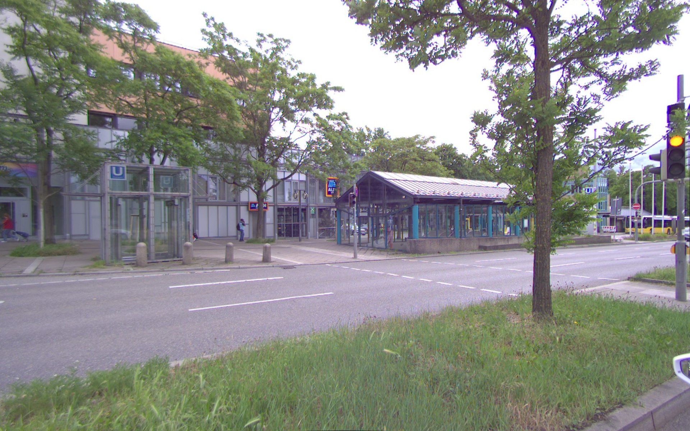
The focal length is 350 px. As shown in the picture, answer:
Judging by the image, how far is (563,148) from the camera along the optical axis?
4.79 meters

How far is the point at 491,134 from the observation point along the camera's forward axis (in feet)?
15.0

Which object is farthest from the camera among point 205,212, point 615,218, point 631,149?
point 615,218

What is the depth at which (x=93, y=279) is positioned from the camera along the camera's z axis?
31.7 ft

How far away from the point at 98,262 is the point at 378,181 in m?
16.1

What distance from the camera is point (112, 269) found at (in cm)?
1126

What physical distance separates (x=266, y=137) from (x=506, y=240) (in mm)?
17523

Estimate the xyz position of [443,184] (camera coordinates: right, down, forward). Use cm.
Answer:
(614, -208, 2270)

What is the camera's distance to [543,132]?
4.21m

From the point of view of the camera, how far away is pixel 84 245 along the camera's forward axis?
1813 centimetres

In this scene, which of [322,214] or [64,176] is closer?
[64,176]

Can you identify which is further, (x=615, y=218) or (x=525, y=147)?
(x=615, y=218)

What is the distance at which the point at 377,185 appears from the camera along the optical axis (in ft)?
79.0

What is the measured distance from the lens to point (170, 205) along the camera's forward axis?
1427cm

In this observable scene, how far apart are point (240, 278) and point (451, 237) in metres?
14.0

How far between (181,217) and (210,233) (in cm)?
1445

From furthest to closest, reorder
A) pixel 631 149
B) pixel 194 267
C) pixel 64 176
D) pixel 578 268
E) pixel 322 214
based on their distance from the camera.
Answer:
pixel 322 214 → pixel 64 176 → pixel 194 267 → pixel 578 268 → pixel 631 149

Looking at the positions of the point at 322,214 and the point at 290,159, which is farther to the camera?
the point at 322,214

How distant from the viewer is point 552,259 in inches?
569

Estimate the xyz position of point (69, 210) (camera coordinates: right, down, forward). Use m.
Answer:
(-17.97, -0.47, 22.89)

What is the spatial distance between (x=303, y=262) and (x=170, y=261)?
4810mm

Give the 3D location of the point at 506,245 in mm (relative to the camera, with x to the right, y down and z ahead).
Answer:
(10115, 1701, 22533)

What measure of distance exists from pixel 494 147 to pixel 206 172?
26515mm
